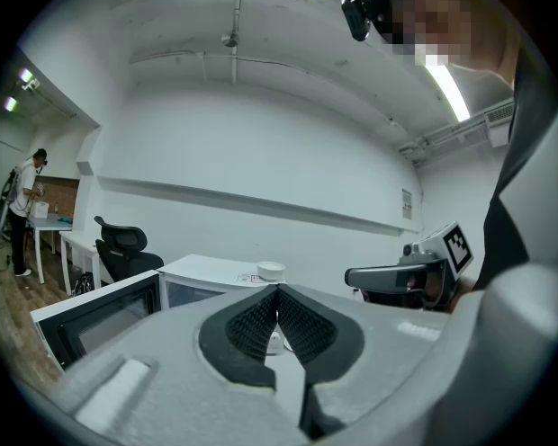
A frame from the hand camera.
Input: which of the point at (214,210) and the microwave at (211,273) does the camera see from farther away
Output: the point at (214,210)
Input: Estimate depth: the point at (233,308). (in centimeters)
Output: 7.0cm
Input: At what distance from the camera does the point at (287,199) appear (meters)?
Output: 1.498m
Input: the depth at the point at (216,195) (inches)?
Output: 57.0in
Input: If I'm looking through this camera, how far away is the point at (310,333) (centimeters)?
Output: 6.8cm
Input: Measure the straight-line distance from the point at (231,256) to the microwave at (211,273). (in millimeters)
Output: 1105mm
